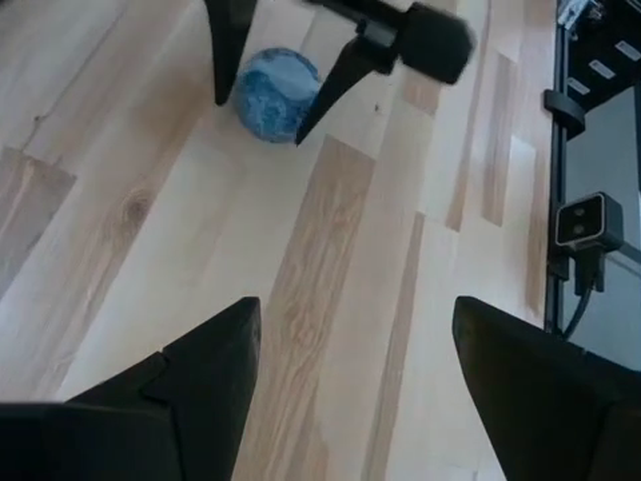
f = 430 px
[INFO] pixel (96, 334) distance to camera: 24cm
[INFO] camera-to-pixel (142, 152) distance: 28cm
[INFO] camera range to pixel (234, 170): 31cm
[INFO] pixel (27, 341) or pixel (418, 158) farther away: pixel (418, 158)
[INFO] measured distance pixel (96, 334) to pixel (234, 170): 14cm
[INFO] pixel (353, 398) z distance from camera: 29cm
